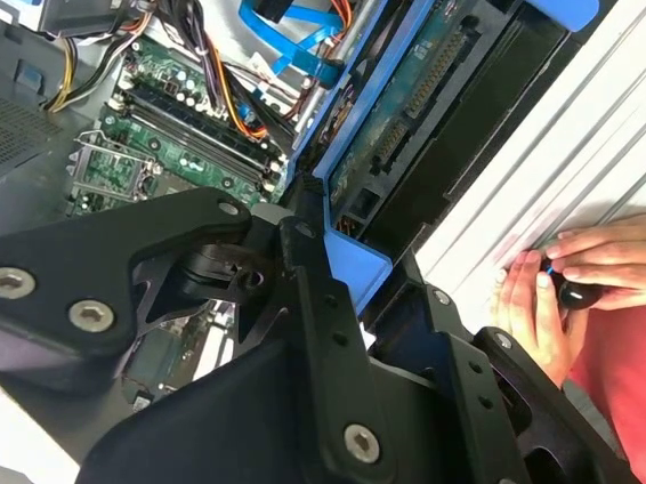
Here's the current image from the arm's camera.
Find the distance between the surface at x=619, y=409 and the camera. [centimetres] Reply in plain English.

62.0 cm from the camera.

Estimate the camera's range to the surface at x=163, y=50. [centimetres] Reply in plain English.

The depth is 38.1 cm.

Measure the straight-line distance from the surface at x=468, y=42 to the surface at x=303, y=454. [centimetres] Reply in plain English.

They're about 9.7 cm apart.

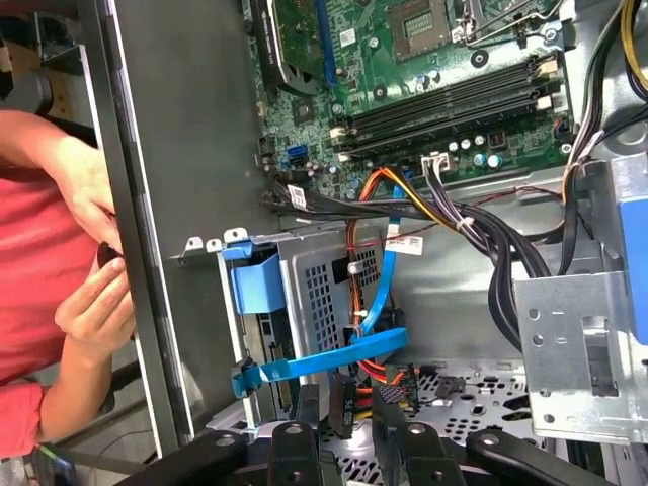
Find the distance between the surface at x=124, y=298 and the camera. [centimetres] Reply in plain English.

46.9 cm from the camera.

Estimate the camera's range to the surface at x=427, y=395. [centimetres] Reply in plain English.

The depth is 29.0 cm.

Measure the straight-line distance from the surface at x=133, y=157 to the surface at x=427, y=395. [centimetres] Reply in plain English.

They're about 25.5 cm apart.

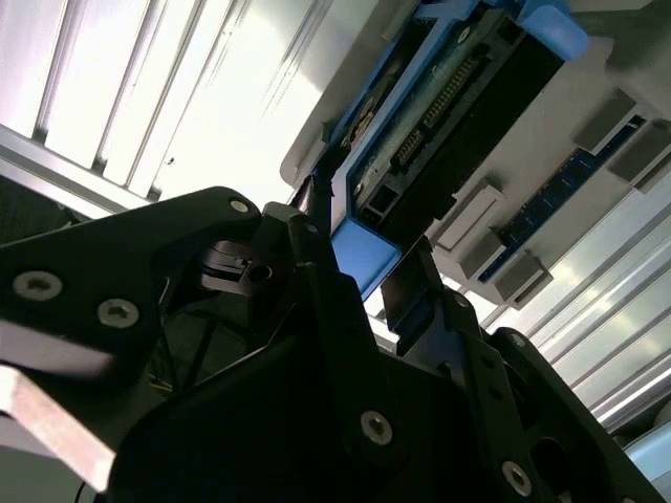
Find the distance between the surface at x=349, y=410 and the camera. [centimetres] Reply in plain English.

6.3 cm from the camera.

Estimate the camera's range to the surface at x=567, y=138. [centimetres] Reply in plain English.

The depth is 26.5 cm.

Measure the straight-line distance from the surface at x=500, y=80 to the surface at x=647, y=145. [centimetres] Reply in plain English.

They're about 21.1 cm apart.

